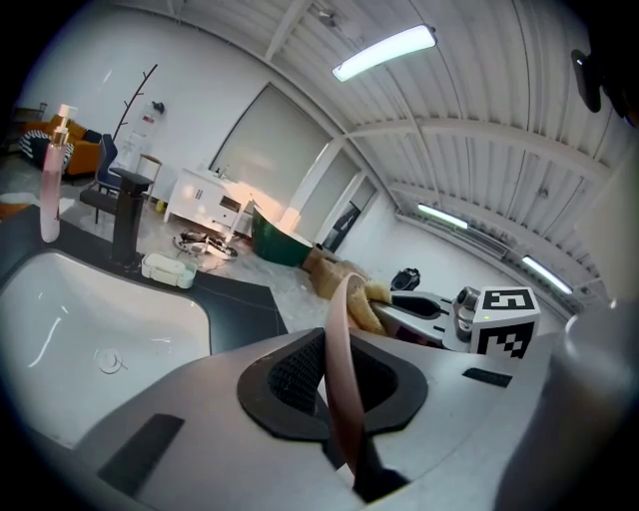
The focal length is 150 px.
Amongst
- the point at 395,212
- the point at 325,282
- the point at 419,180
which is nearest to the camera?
the point at 325,282

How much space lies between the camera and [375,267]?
4.659m

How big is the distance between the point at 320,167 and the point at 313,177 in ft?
0.850

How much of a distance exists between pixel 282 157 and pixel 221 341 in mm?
2895

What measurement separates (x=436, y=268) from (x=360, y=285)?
4.429 metres

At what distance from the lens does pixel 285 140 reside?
2.220 m

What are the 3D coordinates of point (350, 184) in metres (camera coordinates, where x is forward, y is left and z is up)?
(3.312, -0.621, 1.651)

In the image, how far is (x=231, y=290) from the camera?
0.353 meters

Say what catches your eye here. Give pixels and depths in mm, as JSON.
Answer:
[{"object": "scrubber", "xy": [363, 299], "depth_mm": 180}]

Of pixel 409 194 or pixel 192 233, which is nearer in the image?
pixel 192 233

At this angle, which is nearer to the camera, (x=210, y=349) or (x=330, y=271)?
(x=210, y=349)

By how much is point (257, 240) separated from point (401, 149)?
290.9 cm

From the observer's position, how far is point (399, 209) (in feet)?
14.320

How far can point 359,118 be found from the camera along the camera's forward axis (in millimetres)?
2037

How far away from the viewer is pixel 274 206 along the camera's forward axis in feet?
8.898

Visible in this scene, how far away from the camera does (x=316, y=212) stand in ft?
10.597

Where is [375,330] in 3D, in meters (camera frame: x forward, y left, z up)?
(0.163, -0.061, -0.090)

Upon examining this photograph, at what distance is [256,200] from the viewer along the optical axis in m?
2.485
